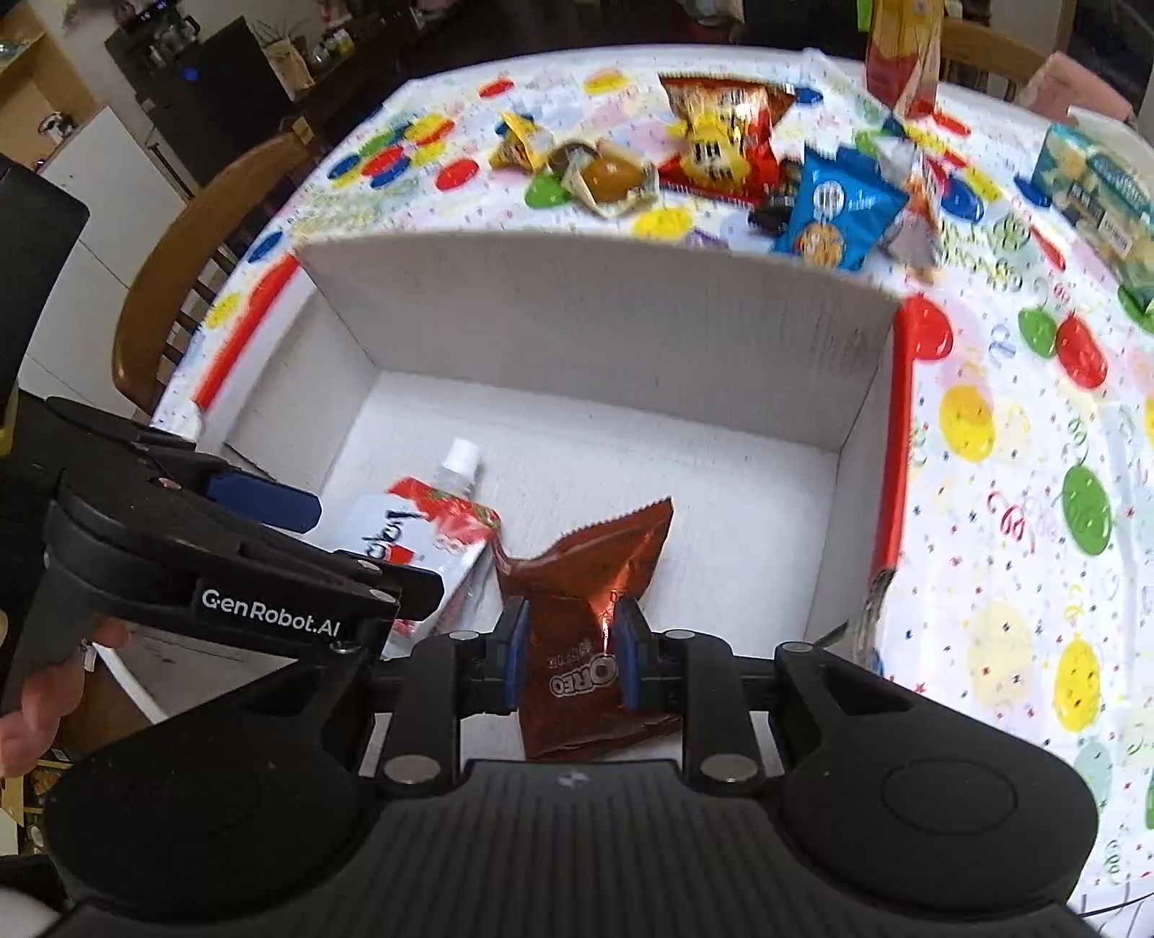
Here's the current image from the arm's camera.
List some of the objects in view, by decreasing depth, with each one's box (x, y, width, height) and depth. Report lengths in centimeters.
1. wooden chair: [112, 128, 200, 287], 47.7 cm
2. small yellow snack packet: [490, 112, 65, 61], 35.9 cm
3. red snack bag: [659, 75, 137, 132], 30.2 cm
4. white cardboard box: [119, 232, 790, 486], 26.0 cm
5. blue snack packet: [779, 147, 130, 124], 24.1 cm
6. white and red pouch: [331, 477, 170, 180], 24.0 cm

